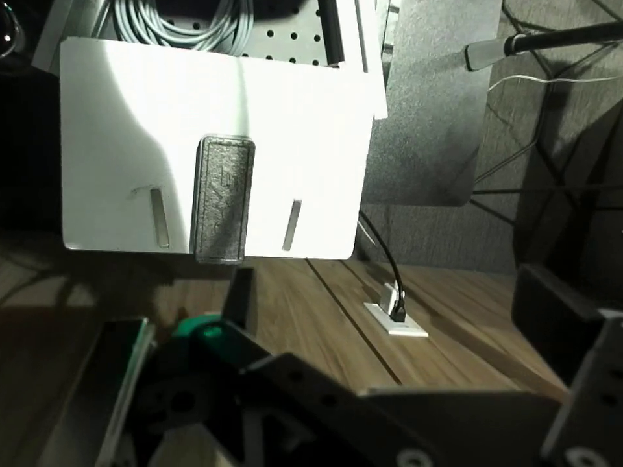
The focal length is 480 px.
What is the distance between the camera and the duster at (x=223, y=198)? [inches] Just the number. 18.7
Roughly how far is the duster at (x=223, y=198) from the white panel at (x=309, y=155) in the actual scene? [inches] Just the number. 3.9
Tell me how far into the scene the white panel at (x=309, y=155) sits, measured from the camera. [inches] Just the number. 19.2
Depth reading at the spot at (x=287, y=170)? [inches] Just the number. 19.2
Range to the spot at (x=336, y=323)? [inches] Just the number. 34.0
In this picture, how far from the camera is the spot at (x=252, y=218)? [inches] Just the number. 19.3
